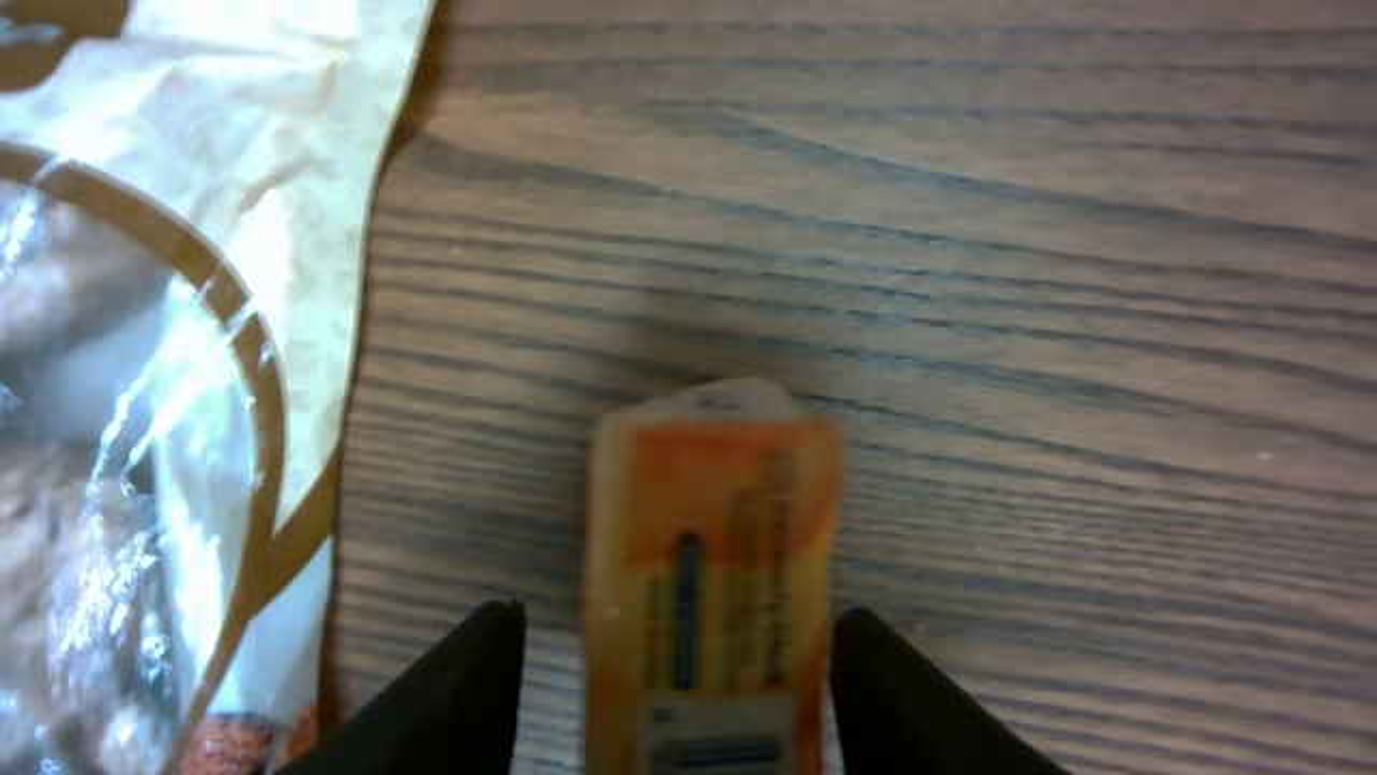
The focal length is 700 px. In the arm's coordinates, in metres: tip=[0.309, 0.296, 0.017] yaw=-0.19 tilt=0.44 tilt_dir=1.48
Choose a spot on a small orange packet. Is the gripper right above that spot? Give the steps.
Small orange packet: at (715, 571)
Going straight down, the gripper lands at: (681, 641)
Error right in the picture ≈ 0.005 m
Error up in the picture ≈ 0.014 m
Picture right, in the arm's axes = (cos(yaw), sin(yaw)) = (cos(-0.19), sin(-0.19)) = (0.982, -0.189)
Picture up, in the arm's axes = (-sin(yaw), cos(yaw)) = (0.189, 0.982)
Move = error right * picture right + error up * picture up = 0.005 * (0.982, -0.189) + 0.014 * (0.189, 0.982) = (0.008, 0.013) m
New position = tip + move = (0.309, 0.296) + (0.008, 0.013) = (0.317, 0.309) m
Distance to move = sqrt(0.008^2 + 0.013^2) = 0.015 m
Lined up (within 0.02 m)? 0.015 < 0.02, so yes
